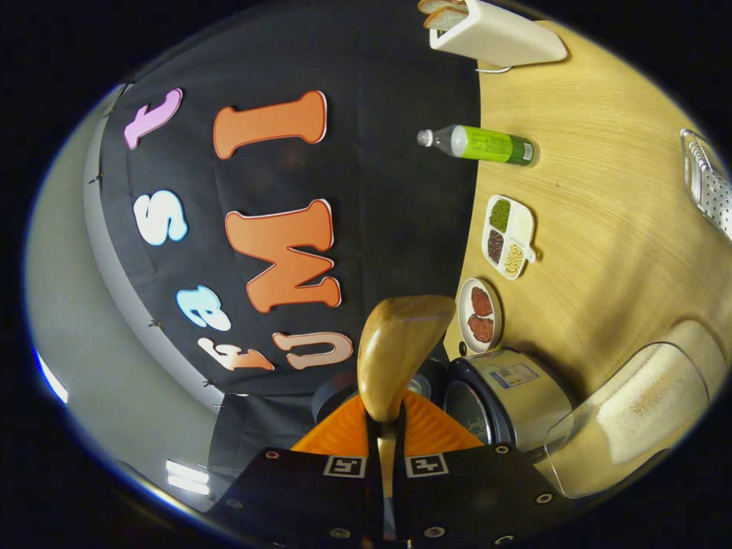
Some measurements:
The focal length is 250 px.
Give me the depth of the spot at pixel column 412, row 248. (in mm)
About 698 millimetres

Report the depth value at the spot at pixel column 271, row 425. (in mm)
About 1095 millimetres

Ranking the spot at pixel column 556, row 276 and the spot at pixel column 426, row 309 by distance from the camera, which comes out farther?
The spot at pixel column 556, row 276

